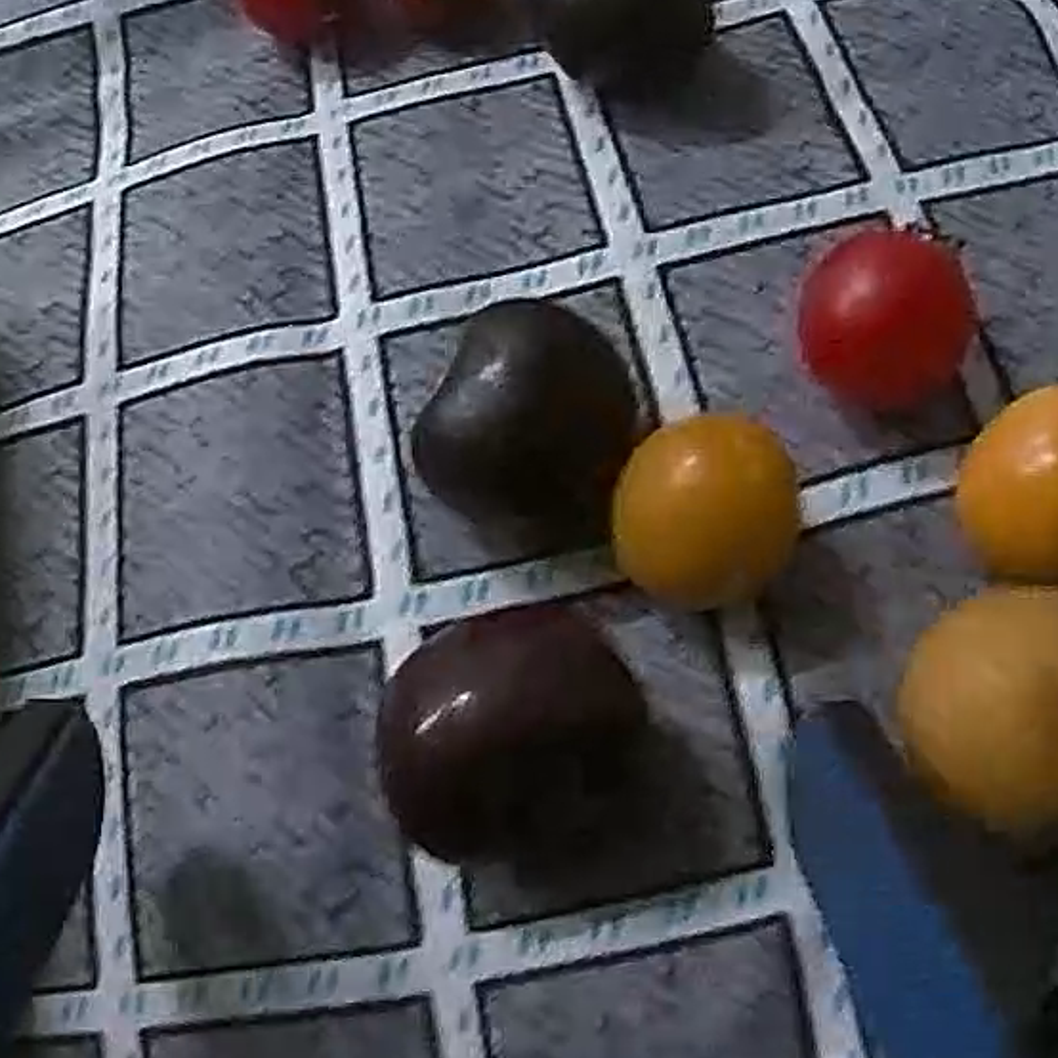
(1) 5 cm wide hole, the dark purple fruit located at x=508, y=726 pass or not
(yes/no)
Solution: yes
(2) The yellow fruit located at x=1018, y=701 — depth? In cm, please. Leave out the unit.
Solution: 9.8
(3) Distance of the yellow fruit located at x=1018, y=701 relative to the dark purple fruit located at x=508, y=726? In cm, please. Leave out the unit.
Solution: 4.9
